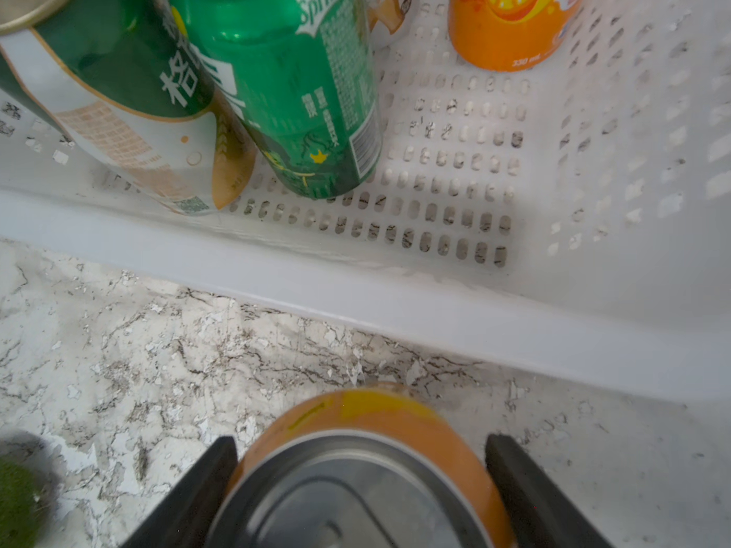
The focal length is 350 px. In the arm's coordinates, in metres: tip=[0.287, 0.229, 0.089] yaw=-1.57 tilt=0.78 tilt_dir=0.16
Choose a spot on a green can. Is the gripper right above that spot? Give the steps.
Green can: at (269, 11)
Going straight down, the gripper lands at: (356, 461)
Offset right in the picture ≈ -0.019 m
Offset up in the picture ≈ 0.109 m
Picture right, in the arm's axes = (cos(yaw), sin(yaw)) = (cos(-1.57), sin(-1.57)) = (0.001, -1.000)
Picture up, in the arm's axes = (-sin(yaw), cos(yaw)) = (1.000, 0.001)
Move = offset right · picture right + offset up · picture up = -0.019 · (0.001, -1.000) + 0.109 · (1.000, 0.001) = (0.109, 0.019) m
New position = tip + move = (0.287, 0.229) + (0.109, 0.019) = (0.396, 0.248) m
Length of the move = √(0.109² + 0.019²) = 0.111 m
Lined up (within 0.02 m)? 0.111 ≥ 0.02, so no
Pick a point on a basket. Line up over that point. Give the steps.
Basket: at (666, 128)
Going straight down, the gripper lands at: (356, 461)
Offset right in the picture ≈ 0.098 m
Offset up in the picture ≈ 0.091 m
Picture right, in the arm's axes = (cos(yaw), sin(yaw)) = (cos(-1.57), sin(-1.57)) = (0.001, -1.000)
Picture up, in the arm's axes = (-sin(yaw), cos(yaw)) = (1.000, 0.001)
Move = offset right · picture right + offset up · picture up = 0.098 · (0.001, -1.000) + 0.091 · (1.000, 0.001) = (0.091, -0.098) m
New position = tip + move = (0.287, 0.229) + (0.091, -0.098) = (0.378, 0.131) m
Length of the move = √(0.091² + (-0.098)²) = 0.134 m
Already lined up (within 0.02 m)? 0.134 ≥ 0.02, so no
